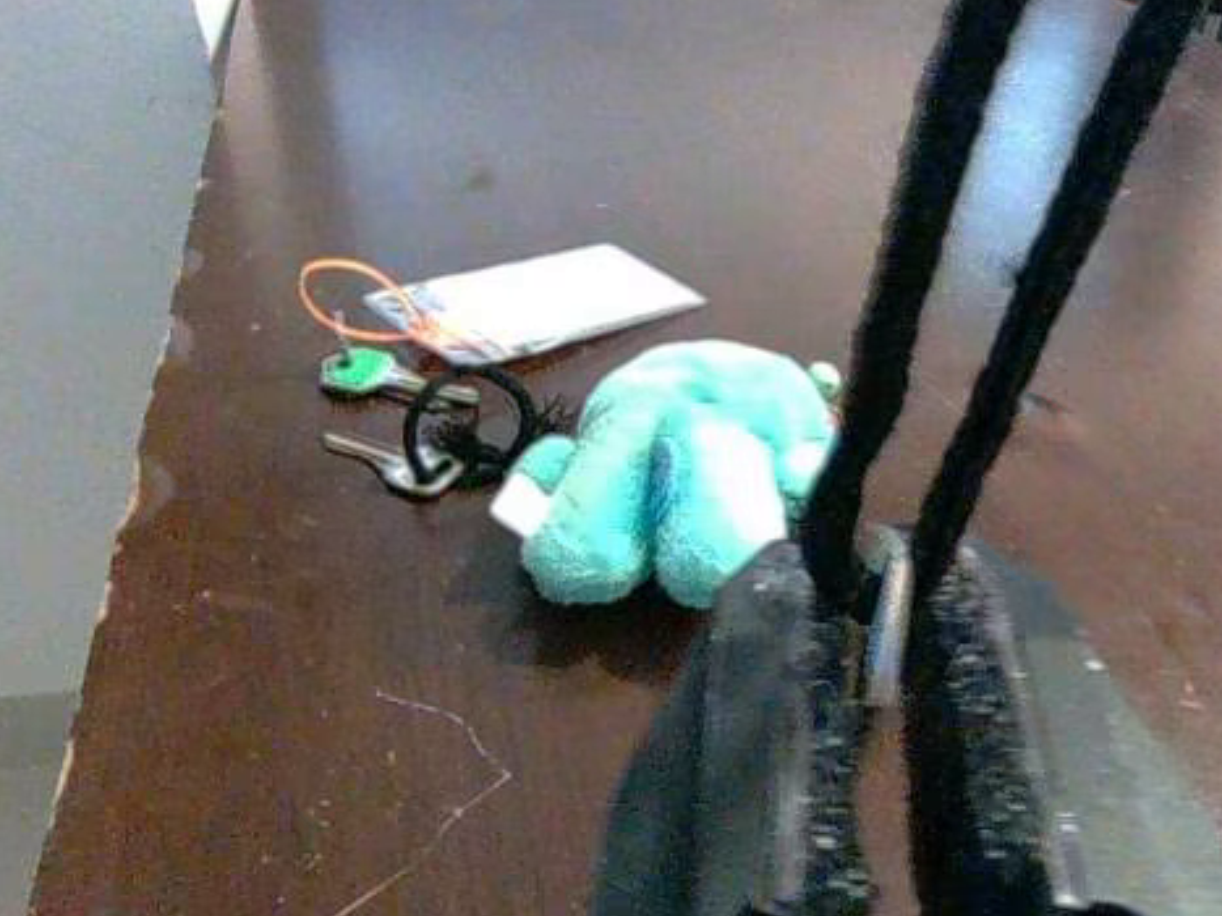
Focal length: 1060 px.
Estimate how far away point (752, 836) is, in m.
0.068
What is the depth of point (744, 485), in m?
0.249
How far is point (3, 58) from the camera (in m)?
0.605
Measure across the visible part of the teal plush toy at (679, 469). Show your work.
Actual size ≈ 9.0 cm
Opposite edges: (544, 595), (792, 365)
Size in pixels = √((792 - 544)² + (595 - 365)²) = 338 px
